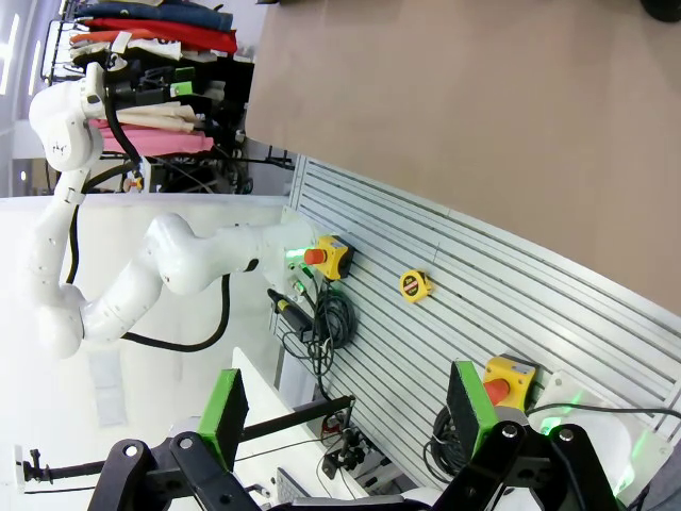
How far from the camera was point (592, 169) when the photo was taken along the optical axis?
0.349 metres

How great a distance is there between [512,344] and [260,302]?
1.902m

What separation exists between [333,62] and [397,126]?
228 mm

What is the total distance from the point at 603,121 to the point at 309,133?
55.9cm

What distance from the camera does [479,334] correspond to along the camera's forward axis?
2.085 feet

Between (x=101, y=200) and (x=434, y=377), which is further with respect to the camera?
(x=101, y=200)

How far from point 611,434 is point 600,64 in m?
0.494

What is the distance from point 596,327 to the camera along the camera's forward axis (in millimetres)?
466

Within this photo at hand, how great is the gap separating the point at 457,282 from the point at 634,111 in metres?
0.430

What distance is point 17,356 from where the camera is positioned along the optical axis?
1.456 meters

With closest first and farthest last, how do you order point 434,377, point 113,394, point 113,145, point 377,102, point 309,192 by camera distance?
point 377,102 → point 434,377 → point 309,192 → point 113,145 → point 113,394

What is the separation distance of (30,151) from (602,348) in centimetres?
339.0

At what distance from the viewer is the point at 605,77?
0.316 meters

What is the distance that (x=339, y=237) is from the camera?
91.6cm

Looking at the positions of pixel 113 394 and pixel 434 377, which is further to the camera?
pixel 113 394

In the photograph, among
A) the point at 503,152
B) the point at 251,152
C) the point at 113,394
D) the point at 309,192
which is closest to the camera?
the point at 503,152

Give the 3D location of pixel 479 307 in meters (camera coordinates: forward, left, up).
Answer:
(0.632, -0.240, -0.076)

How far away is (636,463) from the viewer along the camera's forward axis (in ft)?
1.264

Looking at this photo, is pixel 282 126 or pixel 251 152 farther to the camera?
pixel 251 152

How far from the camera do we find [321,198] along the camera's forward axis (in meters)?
0.968

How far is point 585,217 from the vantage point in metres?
0.362

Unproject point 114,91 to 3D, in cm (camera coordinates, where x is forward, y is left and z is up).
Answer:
(56.6, 40.7, 30.9)

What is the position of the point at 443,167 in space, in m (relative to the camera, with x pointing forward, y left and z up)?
(0.513, -0.143, 0.132)
